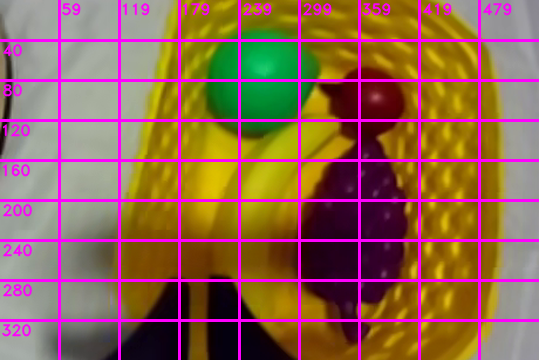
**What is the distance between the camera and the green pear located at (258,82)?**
23.6 cm

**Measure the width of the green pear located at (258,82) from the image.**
5.9 cm

